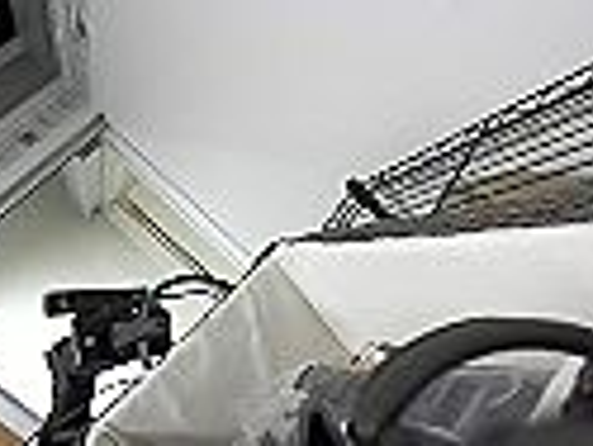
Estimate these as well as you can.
**distance camera the surface at (310, 87)
[millimeters] Leave out the unit.**
807

**distance camera the surface at (64, 49)
[millimeters] Leave out the unit.**
1286

**distance camera the surface at (268, 230)
[millimeters] Leave out the unit.**
1420

**distance camera the surface at (453, 144)
[millimeters] Leave out the unit.**
702

**distance camera the surface at (211, 125)
[millimeters] Leave out the unit.**
1132

**distance camera the surface at (253, 45)
[millimeters] Leave out the unit.**
808

**depth from camera for the surface at (282, 168)
[millimeters] Leave out the unit.**
1082

**How far is the surface at (268, 230) from the surface at (453, 144)? [millimeters] Leave out the unit.**
817

